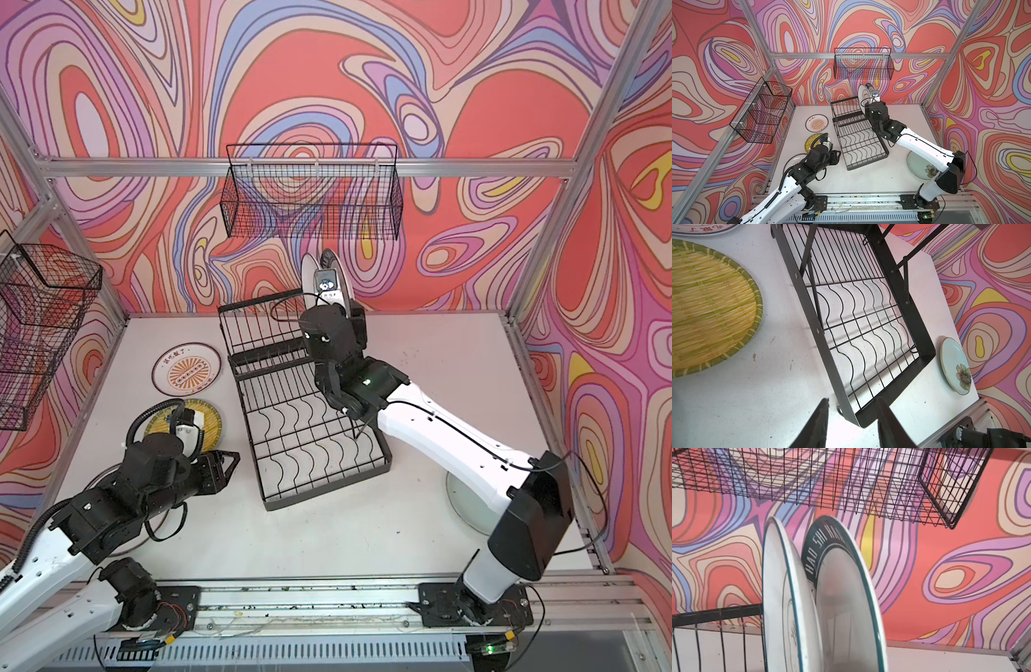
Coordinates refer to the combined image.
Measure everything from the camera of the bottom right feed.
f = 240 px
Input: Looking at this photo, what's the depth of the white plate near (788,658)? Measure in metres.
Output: 0.212
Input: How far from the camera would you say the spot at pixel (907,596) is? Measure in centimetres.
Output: 56.5
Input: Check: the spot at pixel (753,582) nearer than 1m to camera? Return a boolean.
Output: true
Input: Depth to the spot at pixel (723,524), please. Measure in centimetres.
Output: 45.4
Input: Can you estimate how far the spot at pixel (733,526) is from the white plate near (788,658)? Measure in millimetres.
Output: 338
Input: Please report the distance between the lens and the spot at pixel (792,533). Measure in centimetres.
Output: 47.4
